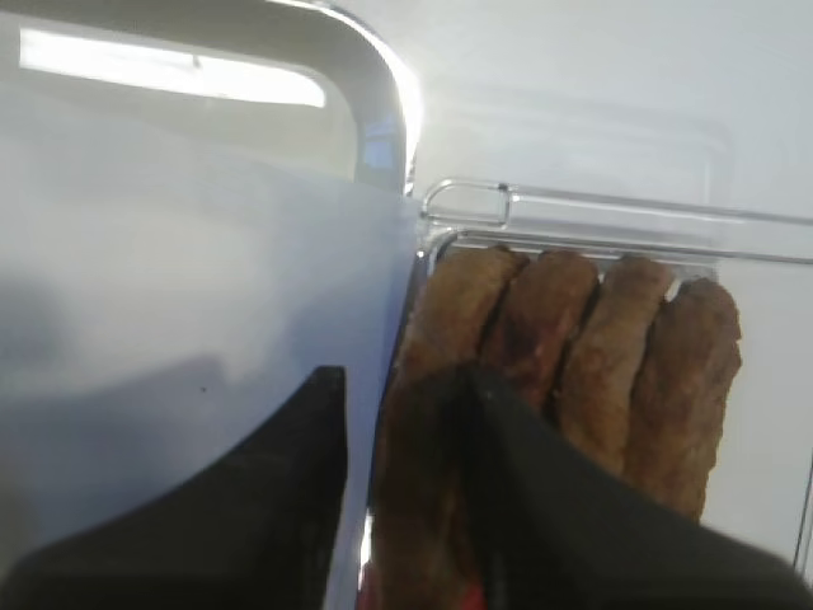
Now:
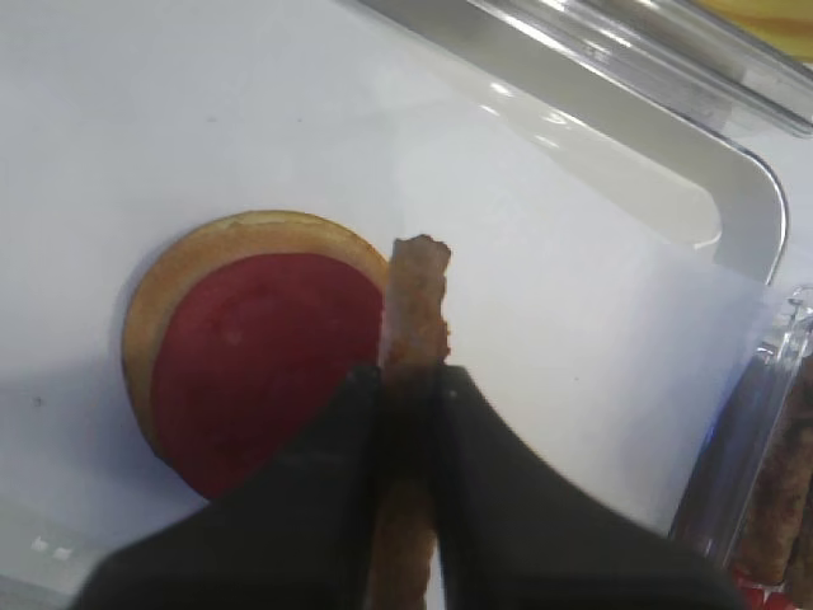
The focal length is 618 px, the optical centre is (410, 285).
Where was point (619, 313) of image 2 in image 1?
[234, 283]
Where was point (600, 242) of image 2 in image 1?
[166, 192]
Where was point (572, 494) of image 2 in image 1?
on the gripper
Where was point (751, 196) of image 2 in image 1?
[360, 62]
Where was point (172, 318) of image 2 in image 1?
out of view
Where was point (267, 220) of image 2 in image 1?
out of view
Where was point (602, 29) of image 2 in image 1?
out of view
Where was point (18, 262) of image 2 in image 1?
out of view
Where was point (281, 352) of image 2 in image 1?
out of view
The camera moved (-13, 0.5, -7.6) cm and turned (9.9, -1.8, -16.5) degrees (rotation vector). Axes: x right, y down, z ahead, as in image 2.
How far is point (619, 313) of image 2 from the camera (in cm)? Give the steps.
In image 1: (234, 283)
Lens distortion: small
Without the rotation = (234, 283) rotated by (-9.9, 1.8, 16.5) degrees = (246, 341)
Disparity in x = 246 − 619 = -373 px
Pixels from centre = 246 − 410 = -164 px
Depth = (focal length × move right − pixels from centre × move ahead) ÷ disparity = (618 × (-13) − (-164) × (-7.6)) ÷ (-373) = (-8034 − 1246.4) ÷ (-373) = -9280.4 ÷ (-373) = 24.9 cm
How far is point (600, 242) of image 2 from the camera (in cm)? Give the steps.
In image 1: (166, 192)
Lens distortion: small
Without the rotation = (166, 192) rotated by (-9.9, 1.8, 16.5) degrees = (213, 238)
Disparity in x = 213 − 600 = -387 px
Pixels from centre = 213 − 410 = -197 px
Depth = (focal length × move right − pixels from centre × move ahead) ÷ disparity = (618 × (-13) − (-197) × (-7.6)) ÷ (-387) = (-8034 − 1497.2) ÷ (-387) = -9531.2 ÷ (-387) = 24.6 cm
